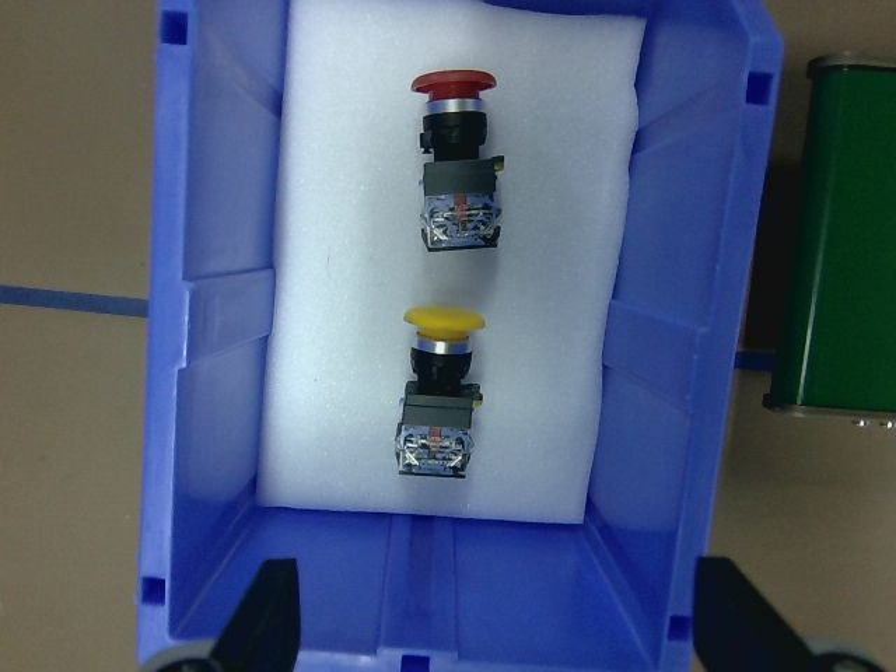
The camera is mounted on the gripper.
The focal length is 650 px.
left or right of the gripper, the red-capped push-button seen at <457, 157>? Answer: Left.
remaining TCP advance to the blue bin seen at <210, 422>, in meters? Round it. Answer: I'd say 0.10m.
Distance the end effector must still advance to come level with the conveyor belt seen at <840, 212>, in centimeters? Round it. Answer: 14cm along the approach axis.
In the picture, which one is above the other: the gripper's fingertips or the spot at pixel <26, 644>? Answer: In the picture, the gripper's fingertips are above the spot at pixel <26, 644>.
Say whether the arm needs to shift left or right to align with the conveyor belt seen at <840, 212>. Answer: It's right for the conveyor belt seen at <840, 212>.
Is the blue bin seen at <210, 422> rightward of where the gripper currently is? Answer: Nope.
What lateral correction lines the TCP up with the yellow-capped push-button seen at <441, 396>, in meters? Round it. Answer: 0.02m to the left, roughly.
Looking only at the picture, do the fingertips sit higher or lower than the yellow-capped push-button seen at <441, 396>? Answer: In the picture, the fingertips appear lower than the yellow-capped push-button seen at <441, 396>.
